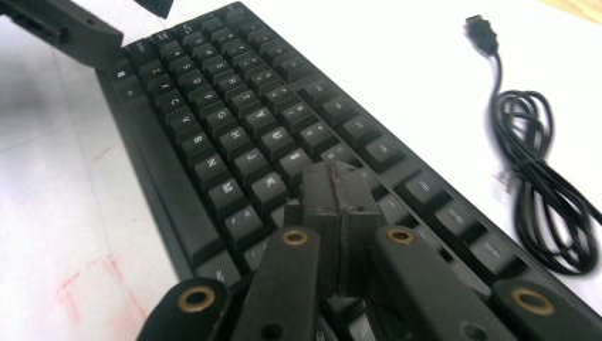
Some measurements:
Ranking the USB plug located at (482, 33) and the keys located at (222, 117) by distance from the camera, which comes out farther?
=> USB plug
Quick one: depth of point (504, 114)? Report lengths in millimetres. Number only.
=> 190
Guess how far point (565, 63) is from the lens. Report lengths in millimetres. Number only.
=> 228
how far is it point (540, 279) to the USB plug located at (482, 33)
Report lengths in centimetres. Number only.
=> 20.0
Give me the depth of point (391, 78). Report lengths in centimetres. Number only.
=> 22.4
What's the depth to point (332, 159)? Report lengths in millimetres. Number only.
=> 156
